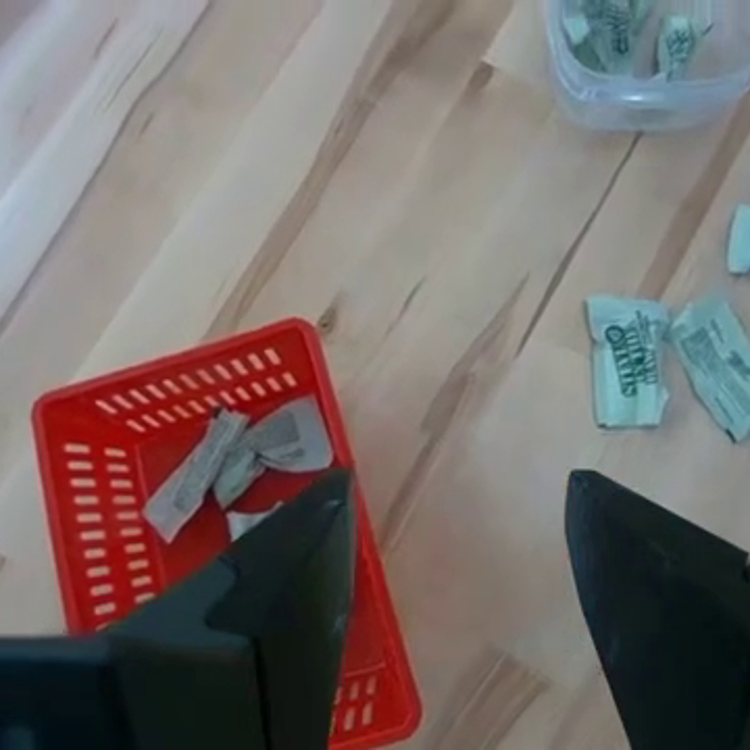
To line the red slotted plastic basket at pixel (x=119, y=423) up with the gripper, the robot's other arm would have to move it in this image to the right.
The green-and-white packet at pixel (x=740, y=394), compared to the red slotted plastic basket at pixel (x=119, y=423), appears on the right side in the image.
